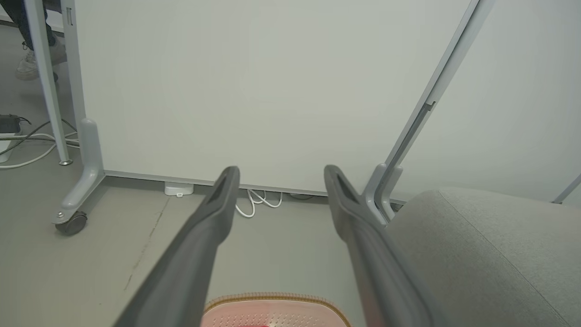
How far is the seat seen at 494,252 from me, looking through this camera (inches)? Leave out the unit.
16.7
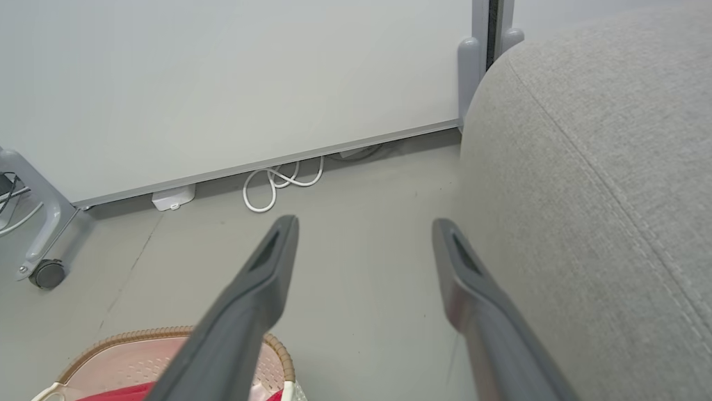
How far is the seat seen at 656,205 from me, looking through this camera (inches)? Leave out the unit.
6.4
